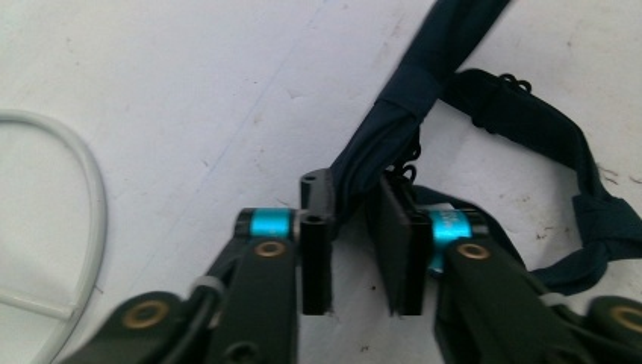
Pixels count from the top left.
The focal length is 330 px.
Query: The spot at (117, 106) and the strap near (424, 91): which is further from the camera?
Result: spot at (117, 106)
Query: Estimate the camera's range to the spot at (442, 243). Answer in m. Leave out the unit.
Result: 0.076
Query: The spot at (53, 78) or the spot at (264, 219): which one is farther away from the camera?
Result: spot at (53, 78)
Query: Let me know the depth of the spot at (517, 41). Answer in m. Leave out the unit.
Result: 0.141
Query: How far away from the viewer does the spot at (250, 61) sit? Answer in m. Leave out the unit.
Result: 0.155
Query: is the spot at (220, 94) closer than 0.23 m to the camera
True or false?
Result: true
Query: Roughly how far is the spot at (220, 94) from the strap near (424, 91) in the actual scene? Answer in m. Leave out the unit.
Result: 0.098
